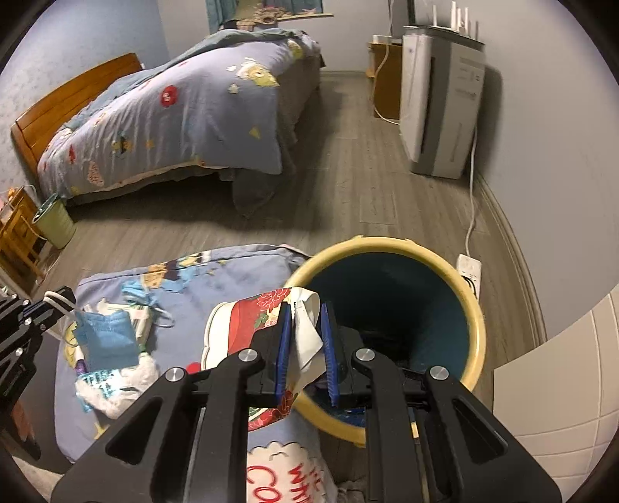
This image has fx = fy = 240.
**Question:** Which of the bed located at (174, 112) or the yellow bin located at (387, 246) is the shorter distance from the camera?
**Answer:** the yellow bin

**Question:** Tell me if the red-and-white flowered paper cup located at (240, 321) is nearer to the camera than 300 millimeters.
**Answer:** yep

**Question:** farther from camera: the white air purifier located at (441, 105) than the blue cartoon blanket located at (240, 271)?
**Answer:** yep

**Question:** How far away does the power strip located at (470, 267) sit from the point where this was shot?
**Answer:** 541 millimeters

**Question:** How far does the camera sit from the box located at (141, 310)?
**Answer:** 294 millimeters

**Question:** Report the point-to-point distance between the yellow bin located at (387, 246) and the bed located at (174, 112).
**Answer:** 708 millimeters

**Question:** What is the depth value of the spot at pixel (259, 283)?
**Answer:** 326 millimeters

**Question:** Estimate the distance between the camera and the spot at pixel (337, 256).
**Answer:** 315 millimeters

